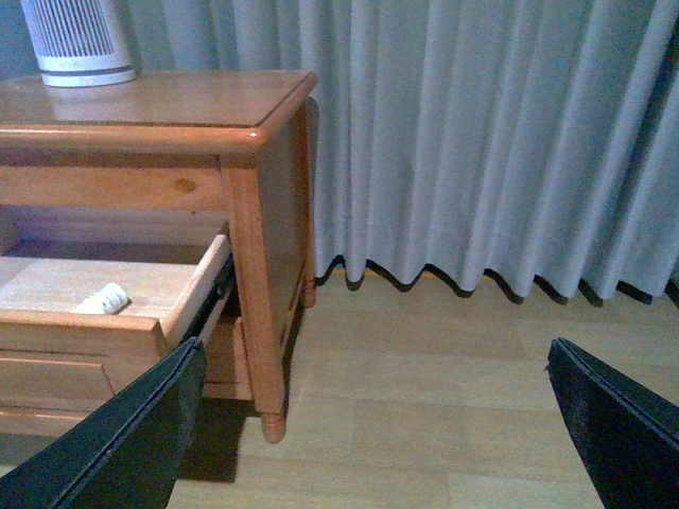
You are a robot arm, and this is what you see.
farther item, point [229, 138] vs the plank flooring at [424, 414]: the plank flooring at [424, 414]
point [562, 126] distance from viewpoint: 81.1 cm
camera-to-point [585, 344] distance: 89.4 cm
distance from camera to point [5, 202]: 47.0 cm
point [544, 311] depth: 99.1 cm
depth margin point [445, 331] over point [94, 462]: 86.9 cm
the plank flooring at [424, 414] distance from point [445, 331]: 24.0 cm
